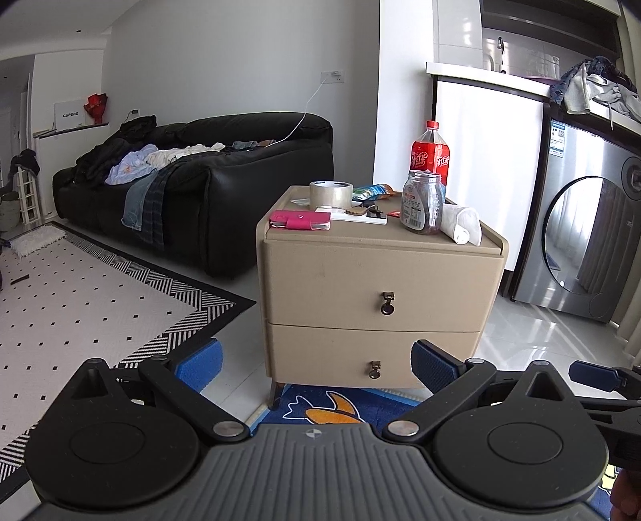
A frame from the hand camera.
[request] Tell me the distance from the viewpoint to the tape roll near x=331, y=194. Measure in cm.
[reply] 58.3 cm
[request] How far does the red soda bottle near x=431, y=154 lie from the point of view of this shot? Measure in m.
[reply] 0.602 m
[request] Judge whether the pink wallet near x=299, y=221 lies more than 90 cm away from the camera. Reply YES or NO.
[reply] NO
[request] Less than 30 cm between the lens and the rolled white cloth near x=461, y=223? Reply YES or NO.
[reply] NO
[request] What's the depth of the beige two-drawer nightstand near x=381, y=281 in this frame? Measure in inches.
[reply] 19.0 in
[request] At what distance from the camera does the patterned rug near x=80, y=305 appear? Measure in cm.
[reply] 98.1 cm
